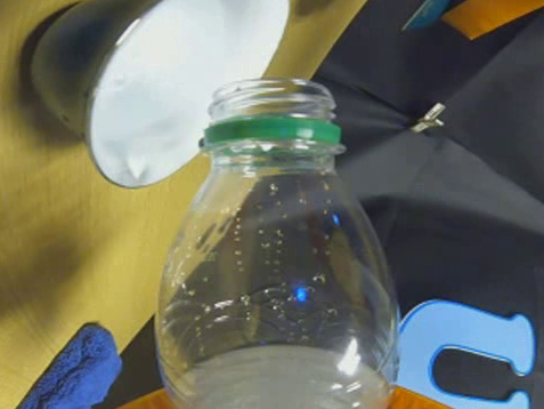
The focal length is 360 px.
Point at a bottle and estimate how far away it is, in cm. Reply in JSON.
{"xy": [275, 293], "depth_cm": 8.0}
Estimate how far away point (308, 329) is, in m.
0.08
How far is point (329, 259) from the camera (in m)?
0.08
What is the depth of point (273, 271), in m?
0.08
